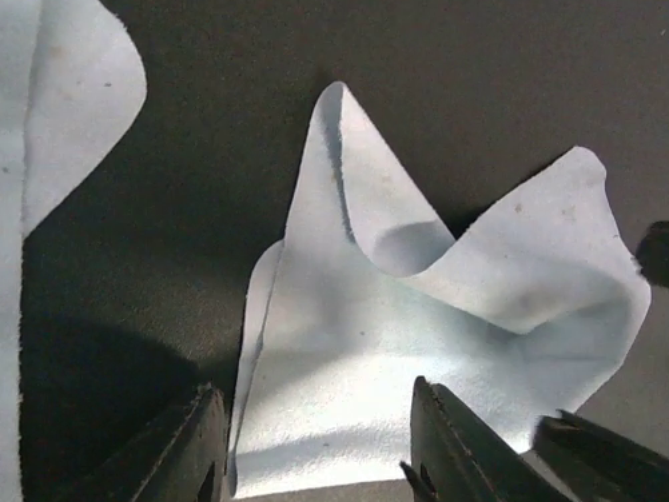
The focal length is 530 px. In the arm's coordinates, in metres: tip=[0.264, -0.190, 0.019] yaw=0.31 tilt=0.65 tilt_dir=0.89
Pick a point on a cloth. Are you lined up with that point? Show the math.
Cloth: pixel (521, 313)
Where the gripper would land, going straight down: (294, 392)
Offset right in the picture ≈ 0.058 m
Offset up in the picture ≈ 0.010 m
Picture right, in the arm's axes = (cos(yaw), sin(yaw)) = (cos(0.31), sin(0.31)) = (0.952, 0.305)
Picture up, in the arm's axes = (-sin(yaw), cos(yaw)) = (-0.305, 0.952)
Move = offset right × picture right + offset up × picture up = 0.058 × (0.952, 0.305) + 0.010 × (-0.305, 0.952) = (0.052, 0.027) m
Target = tip + move = (0.264, -0.190) + (0.052, 0.027) = (0.316, -0.163) m
Length of the move = √(0.052² + 0.027²) = 0.059 m
Lined up (within 0.02 m)? 0.059 ≥ 0.02, so no
